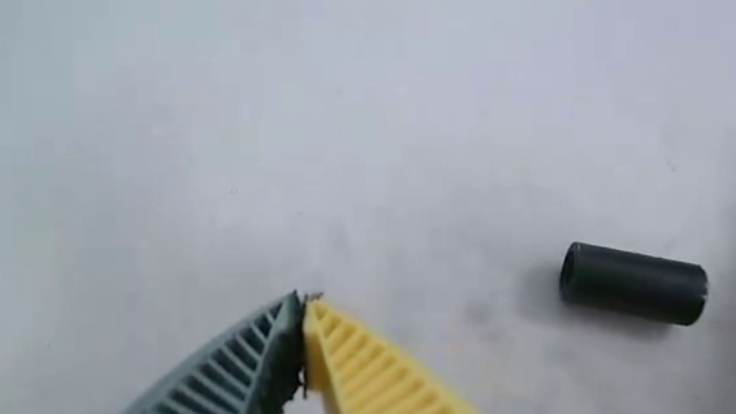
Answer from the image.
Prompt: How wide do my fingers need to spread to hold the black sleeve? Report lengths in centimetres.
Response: Approximately 1.7 cm

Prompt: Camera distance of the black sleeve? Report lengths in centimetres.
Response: Approximately 16.0 cm

